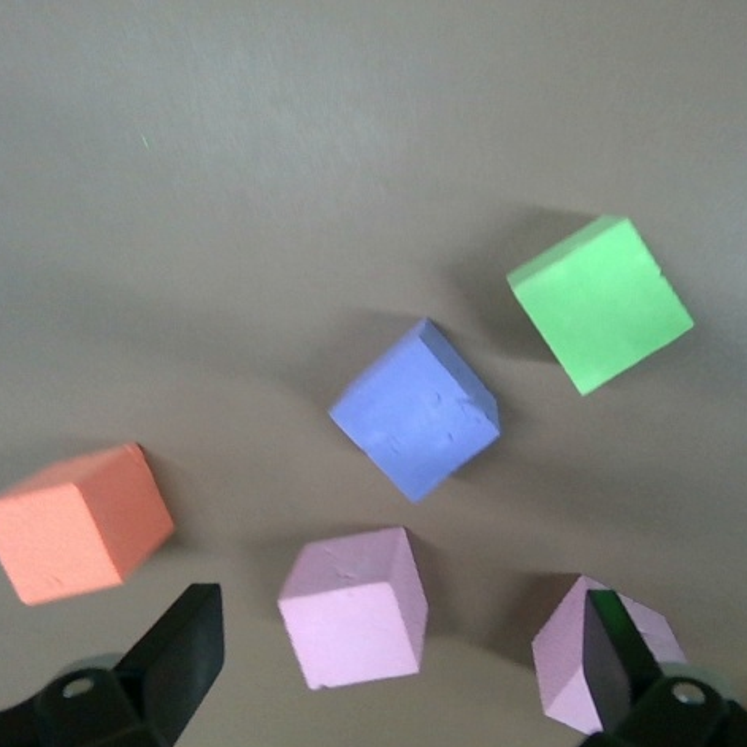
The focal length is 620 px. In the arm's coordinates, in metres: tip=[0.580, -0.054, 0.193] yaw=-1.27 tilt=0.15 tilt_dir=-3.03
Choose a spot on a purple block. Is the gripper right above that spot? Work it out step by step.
Purple block: at (417, 411)
Where the gripper would land: (429, 447)
Gap right in the image ≈ -0.005 m
Gap up in the image ≈ 0.018 m
Image right, in the arm's axes = (cos(yaw), sin(yaw)) = (cos(-1.27), sin(-1.27)) = (0.296, -0.955)
Image up, in the arm's axes = (-sin(yaw), cos(yaw)) = (0.955, 0.296)
Move = gap right × image right + gap up × image up = -0.005 × (0.296, -0.955) + 0.018 × (0.955, 0.296) = (0.016, 0.010) m
Goal = tip + move = (0.580, -0.054) + (0.016, 0.010) = (0.596, -0.044) m
Length of the move = √(0.016² + 0.010²) = 0.019 m
Lined up (within 0.02 m)? 0.019 < 0.02, so yes
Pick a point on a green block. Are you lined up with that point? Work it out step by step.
Green block: at (598, 297)
Where the gripper would land: (429, 447)
Gap right in the image ≈ 0.079 m
Gap up in the image ≈ 0.072 m
Image right, in the arm's axes = (cos(yaw), sin(yaw)) = (cos(-1.27), sin(-1.27)) = (0.296, -0.955)
Image up, in the arm's axes = (-sin(yaw), cos(yaw)) = (0.955, 0.296)
Move = gap right × image right + gap up × image up = 0.079 × (0.296, -0.955) + 0.072 × (0.955, 0.296) = (0.092, -0.054) m
Goal = tip + move = (0.580, -0.054) + (0.092, -0.054) = (0.672, -0.108) m
Length of the move = √(0.092² + (-0.054)²) = 0.107 m
Lined up (within 0.02 m)? 0.107 ≥ 0.02, so no
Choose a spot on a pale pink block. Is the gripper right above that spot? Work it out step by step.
Pale pink block: at (566, 698)
Where the gripper would land: (429, 447)
Gap right in the image ≈ 0.072 m
Gap up in the image ≈ -0.148 m
Image right, in the arm's axes = (cos(yaw), sin(yaw)) = (cos(-1.27), sin(-1.27)) = (0.296, -0.955)
Image up, in the arm's axes = (-sin(yaw), cos(yaw)) = (0.955, 0.296)
Move = gap right × image right + gap up × image up = 0.072 × (0.296, -0.955) + (-0.148) × (0.955, 0.296) = (-0.120, -0.113) m
Goal = tip + move = (0.580, -0.054) + (-0.120, -0.113) = (0.460, -0.167) m
Length of the move = √((-0.120)² + (-0.113)²) = 0.165 m
Lined up (within 0.02 m)? 0.165 ≥ 0.02, so no
